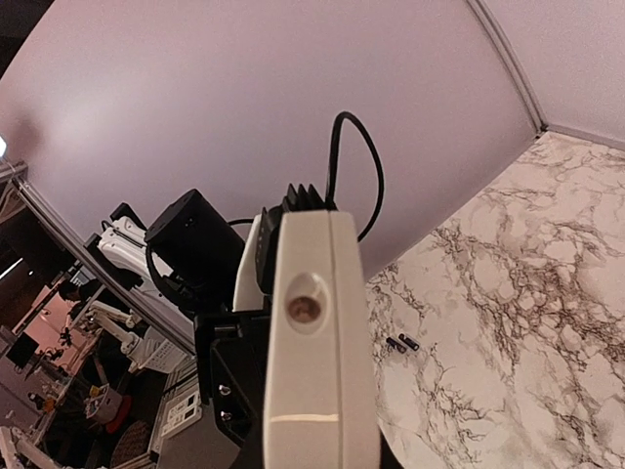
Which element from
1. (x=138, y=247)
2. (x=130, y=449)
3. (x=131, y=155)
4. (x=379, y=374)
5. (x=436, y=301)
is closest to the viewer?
(x=138, y=247)

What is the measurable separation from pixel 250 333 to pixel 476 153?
69.4 centimetres

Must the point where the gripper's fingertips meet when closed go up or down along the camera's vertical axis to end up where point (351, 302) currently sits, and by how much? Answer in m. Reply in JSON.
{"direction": "up", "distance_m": 0.037}

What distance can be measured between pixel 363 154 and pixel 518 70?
1.382 feet

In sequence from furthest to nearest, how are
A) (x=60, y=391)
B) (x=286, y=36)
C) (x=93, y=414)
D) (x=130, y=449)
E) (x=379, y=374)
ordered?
(x=60, y=391), (x=93, y=414), (x=130, y=449), (x=286, y=36), (x=379, y=374)

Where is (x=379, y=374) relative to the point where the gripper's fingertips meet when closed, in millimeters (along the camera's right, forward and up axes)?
(114, 389, -170)

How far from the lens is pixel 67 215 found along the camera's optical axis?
650 mm

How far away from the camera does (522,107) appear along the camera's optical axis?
0.647 meters

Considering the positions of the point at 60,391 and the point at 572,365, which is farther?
the point at 60,391

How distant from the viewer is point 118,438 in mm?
1881

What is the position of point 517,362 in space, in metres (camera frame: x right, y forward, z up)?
(0.261, 0.336, -0.159)

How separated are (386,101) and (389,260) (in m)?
0.348

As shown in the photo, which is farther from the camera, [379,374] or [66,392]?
[66,392]

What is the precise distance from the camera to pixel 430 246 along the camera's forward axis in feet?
2.059

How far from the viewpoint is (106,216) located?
658 mm

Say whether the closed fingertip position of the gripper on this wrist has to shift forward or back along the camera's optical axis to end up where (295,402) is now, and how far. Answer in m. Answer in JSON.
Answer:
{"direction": "back", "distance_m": 0.041}

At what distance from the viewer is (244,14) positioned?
1.766ft

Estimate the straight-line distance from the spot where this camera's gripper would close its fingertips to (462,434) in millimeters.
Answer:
343

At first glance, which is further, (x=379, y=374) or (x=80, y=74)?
(x=80, y=74)

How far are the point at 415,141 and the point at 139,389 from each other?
10.232 ft

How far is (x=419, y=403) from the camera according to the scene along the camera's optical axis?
39.4 cm

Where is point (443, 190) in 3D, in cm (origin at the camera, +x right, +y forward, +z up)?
(30.8, 70.0, 9.3)

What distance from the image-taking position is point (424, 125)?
648 mm

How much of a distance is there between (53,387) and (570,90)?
3.654m

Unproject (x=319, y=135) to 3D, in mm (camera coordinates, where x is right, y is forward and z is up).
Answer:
(29, 639, 188)

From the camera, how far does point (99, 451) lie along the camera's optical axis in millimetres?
2034

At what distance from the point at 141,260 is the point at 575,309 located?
54.7cm
